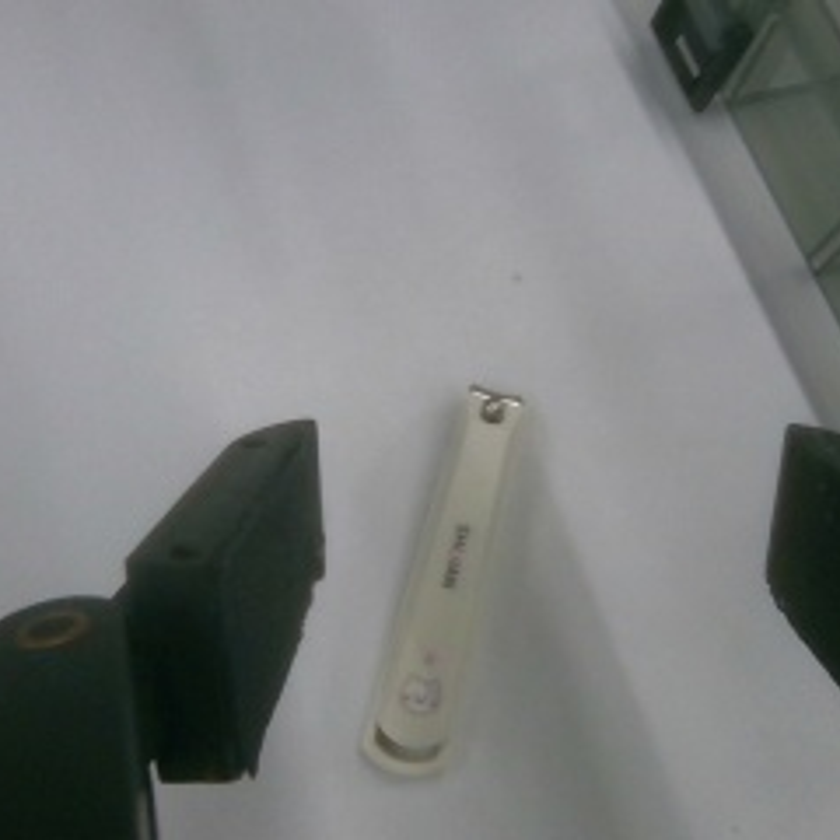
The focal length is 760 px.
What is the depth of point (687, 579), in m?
0.151
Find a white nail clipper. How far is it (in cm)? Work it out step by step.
Location: (411, 726)
Edge pixels: (401, 770), (485, 395)
Apparent span = √((485 − 401)² + (770 − 395)²) = 384 px
Real span ≈ 7.0 cm
Distance = focal length × real span ÷ apparent span = 760 × 7.0 ÷ 384 = 13.9 cm
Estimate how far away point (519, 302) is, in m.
0.165
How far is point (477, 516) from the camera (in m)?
0.140
